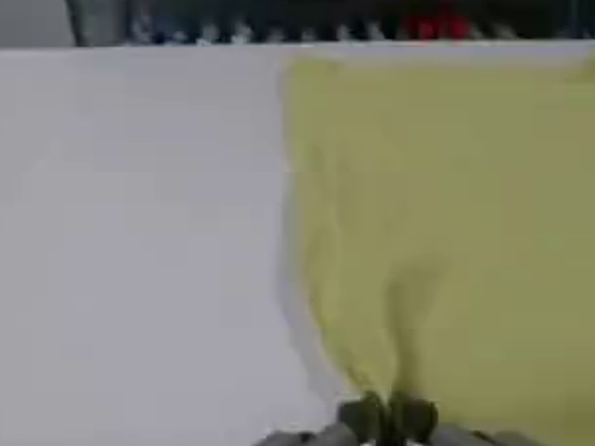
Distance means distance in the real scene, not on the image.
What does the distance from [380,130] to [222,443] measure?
263 millimetres

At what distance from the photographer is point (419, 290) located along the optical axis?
0.947ft

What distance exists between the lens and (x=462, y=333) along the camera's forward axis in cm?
26.2

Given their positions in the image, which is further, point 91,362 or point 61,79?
point 61,79

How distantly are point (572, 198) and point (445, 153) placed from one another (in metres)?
0.085

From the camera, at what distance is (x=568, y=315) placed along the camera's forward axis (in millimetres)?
268

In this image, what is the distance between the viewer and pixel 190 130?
0.440 m

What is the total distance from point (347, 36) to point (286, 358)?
1163mm

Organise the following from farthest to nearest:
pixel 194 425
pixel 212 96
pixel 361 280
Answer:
pixel 212 96
pixel 361 280
pixel 194 425

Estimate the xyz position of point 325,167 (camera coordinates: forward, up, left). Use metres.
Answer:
(0.393, 0.033, -0.018)

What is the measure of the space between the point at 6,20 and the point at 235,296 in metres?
1.839

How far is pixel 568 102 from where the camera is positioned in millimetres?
470

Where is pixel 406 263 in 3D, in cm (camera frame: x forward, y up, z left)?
(30.6, -1.9, -5.2)

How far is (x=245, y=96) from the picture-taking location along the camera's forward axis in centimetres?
48.5

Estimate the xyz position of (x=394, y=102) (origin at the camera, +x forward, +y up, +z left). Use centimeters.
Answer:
(47.5, 8.8, -7.2)

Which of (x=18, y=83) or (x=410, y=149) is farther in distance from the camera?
(x=18, y=83)

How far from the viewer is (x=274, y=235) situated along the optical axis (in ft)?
1.098

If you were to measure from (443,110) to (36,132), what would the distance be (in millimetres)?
276

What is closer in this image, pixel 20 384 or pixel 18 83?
pixel 20 384

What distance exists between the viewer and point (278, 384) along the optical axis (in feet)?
0.814

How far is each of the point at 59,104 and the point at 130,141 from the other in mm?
84

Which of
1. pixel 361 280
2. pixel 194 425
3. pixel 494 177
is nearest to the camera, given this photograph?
pixel 194 425

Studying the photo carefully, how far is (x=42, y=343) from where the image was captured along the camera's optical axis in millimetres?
270
